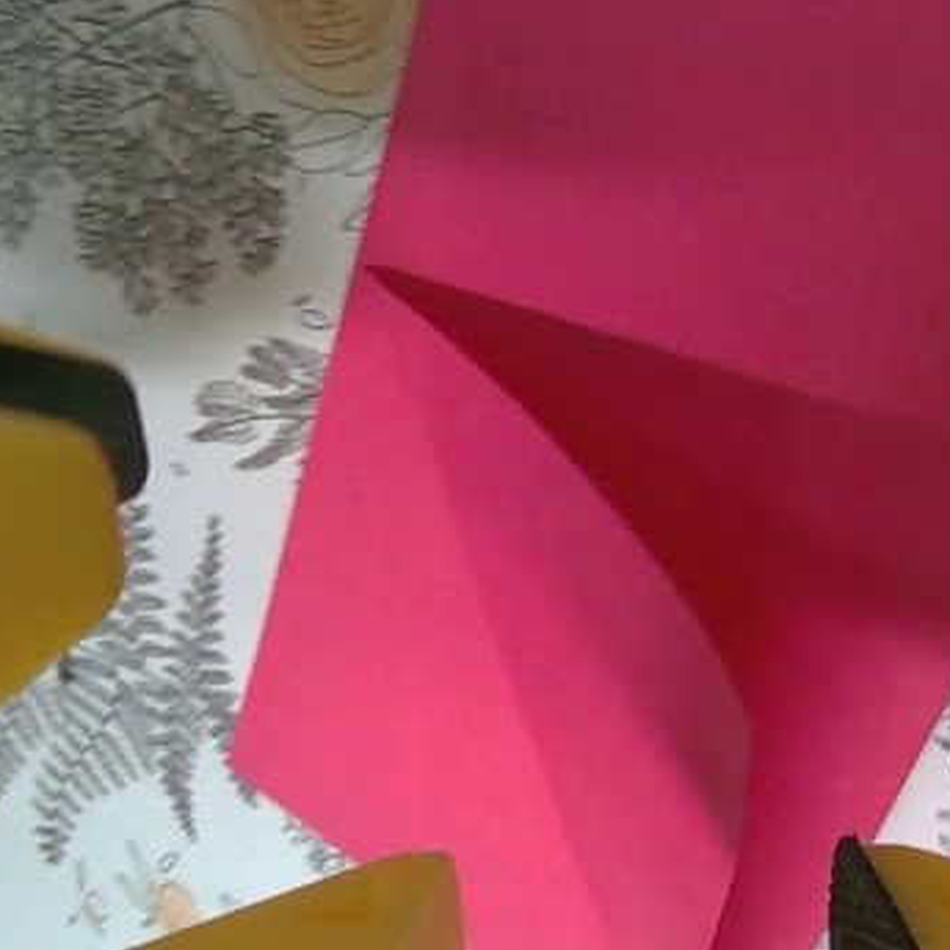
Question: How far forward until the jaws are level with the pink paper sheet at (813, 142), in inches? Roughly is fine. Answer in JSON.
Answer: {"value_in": 2}

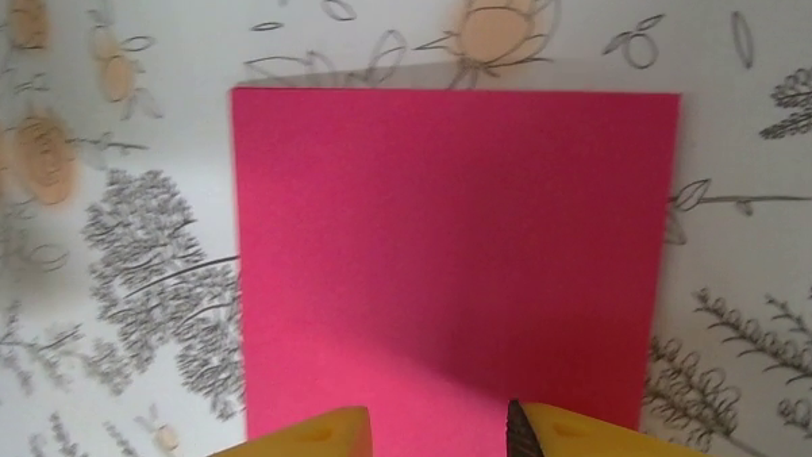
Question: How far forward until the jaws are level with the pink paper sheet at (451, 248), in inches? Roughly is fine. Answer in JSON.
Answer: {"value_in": 1}

